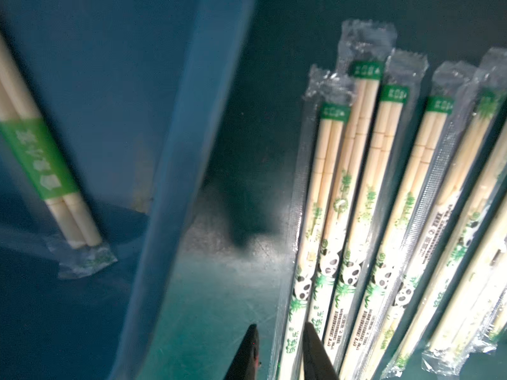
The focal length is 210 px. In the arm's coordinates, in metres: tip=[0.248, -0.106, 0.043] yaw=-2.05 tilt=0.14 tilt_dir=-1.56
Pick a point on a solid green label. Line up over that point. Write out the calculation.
Solid green label: pixel (55, 186)
Going straight down, the gripper lands at: (275, 266)
Error right in the picture ≈ -0.094 m
Error up in the picture ≈ 0.053 m
Picture right, in the arm's axes = (cos(yaw), sin(yaw)) = (cos(-2.05), sin(-2.05)) = (-0.461, -0.887)
Picture up, in the arm's axes = (-sin(yaw), cos(yaw)) = (0.887, -0.461)
Move = error right · picture right + error up · picture up = -0.094 · (-0.461, -0.887) + 0.053 · (0.887, -0.461) = (0.090, 0.059) m
Goal = tip + move = (0.248, -0.106) + (0.090, 0.059) = (0.338, -0.047) m
Length of the move = √(0.090² + 0.059²) = 0.108 m
Lined up to begin with (within 0.02 m)? 0.108 ≥ 0.02, so no
